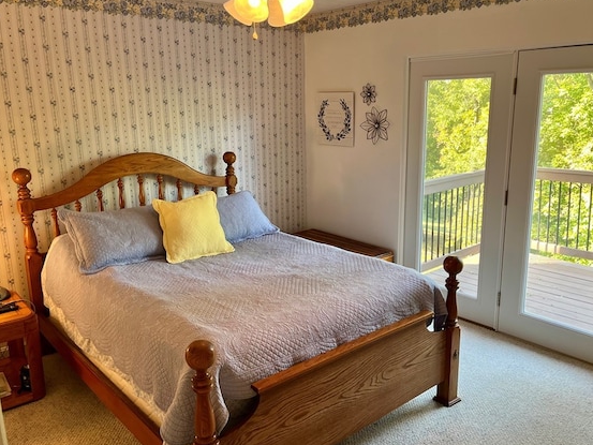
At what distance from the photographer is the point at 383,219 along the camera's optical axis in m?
4.17

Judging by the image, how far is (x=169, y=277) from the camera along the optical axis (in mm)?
2901

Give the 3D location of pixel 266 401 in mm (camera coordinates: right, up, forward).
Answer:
(-115, -687, 2015)

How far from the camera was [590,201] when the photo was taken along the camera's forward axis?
3090 mm

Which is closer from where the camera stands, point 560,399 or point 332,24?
point 560,399

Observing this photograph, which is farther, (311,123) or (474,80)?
(311,123)

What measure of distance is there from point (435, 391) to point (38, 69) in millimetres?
3045

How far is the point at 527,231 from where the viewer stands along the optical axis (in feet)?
11.0

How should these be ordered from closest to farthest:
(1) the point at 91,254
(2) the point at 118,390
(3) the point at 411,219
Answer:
1. (2) the point at 118,390
2. (1) the point at 91,254
3. (3) the point at 411,219

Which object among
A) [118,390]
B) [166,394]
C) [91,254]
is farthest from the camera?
[91,254]

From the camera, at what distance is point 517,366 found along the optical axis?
3220mm

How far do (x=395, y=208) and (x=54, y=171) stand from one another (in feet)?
7.95

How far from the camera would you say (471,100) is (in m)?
3.51

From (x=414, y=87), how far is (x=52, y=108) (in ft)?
8.03

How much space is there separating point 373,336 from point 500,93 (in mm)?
1899

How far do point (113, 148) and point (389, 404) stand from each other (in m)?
2.44

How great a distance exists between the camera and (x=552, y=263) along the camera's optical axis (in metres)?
3.32

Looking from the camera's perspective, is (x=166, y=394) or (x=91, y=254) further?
(x=91, y=254)

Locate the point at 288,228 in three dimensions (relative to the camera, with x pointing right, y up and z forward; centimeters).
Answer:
(-7, -6, 473)

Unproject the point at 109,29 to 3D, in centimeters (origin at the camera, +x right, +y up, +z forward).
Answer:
(-122, 127, 347)

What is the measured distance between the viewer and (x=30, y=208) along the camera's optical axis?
10.5 ft

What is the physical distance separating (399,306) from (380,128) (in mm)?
1832

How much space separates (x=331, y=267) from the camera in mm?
2997
